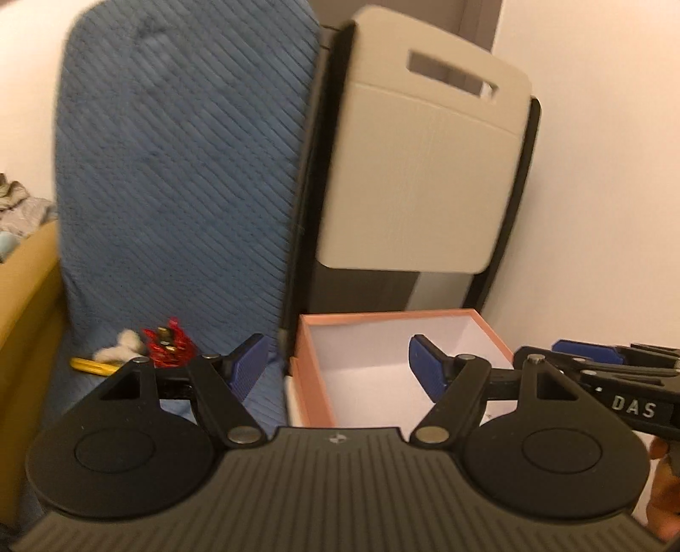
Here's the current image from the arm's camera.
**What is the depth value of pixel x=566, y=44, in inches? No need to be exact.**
Its depth is about 16 in.

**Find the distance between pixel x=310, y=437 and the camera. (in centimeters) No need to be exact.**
6 cm from the camera.

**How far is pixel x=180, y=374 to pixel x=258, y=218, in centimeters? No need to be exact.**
My estimate is 33 cm.

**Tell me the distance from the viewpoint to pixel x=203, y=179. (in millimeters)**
Estimated at 351 mm.

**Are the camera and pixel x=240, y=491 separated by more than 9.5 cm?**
No.

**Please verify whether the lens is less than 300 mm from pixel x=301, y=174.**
No.

